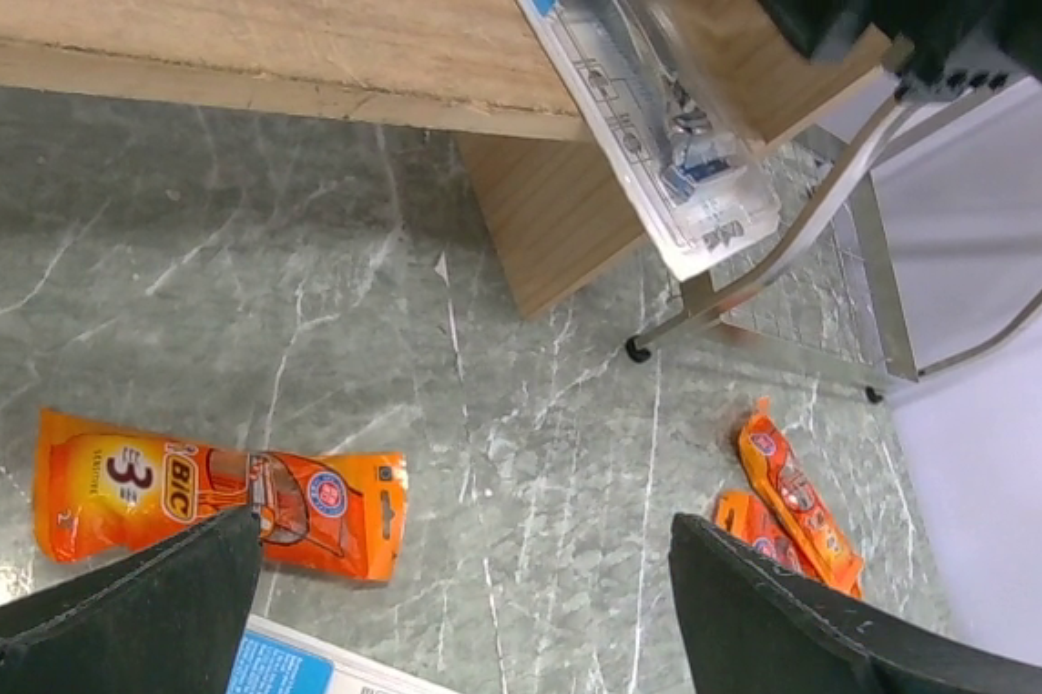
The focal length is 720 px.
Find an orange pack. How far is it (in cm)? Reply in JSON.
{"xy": [115, 487], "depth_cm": 31.0}
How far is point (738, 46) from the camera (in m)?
0.359
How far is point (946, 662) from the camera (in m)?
0.074
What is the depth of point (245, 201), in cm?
42.7
